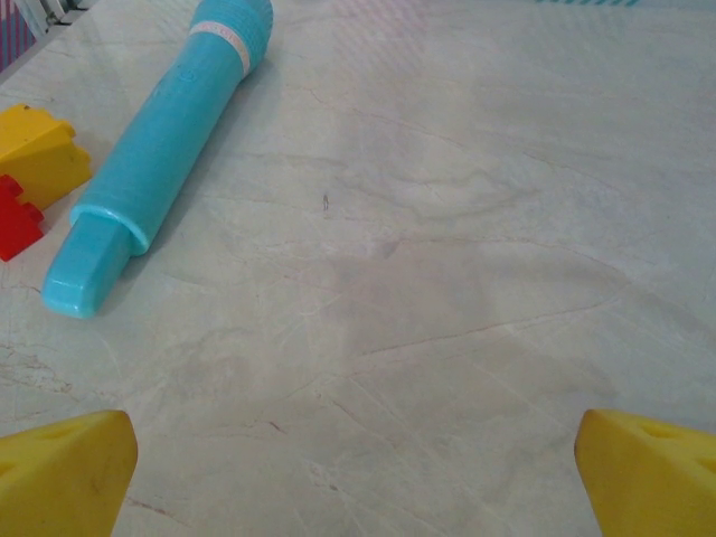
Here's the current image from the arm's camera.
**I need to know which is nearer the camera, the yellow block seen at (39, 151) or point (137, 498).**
Point (137, 498) sits closer.

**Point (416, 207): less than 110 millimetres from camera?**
no

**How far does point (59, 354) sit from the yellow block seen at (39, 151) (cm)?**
Approximately 9.6 centimetres.

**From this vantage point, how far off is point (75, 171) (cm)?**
Estimated at 21.2 centimetres.

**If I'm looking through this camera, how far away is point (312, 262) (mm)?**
That's 190 millimetres.

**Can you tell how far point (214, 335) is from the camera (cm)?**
About 16.8 centimetres from the camera.

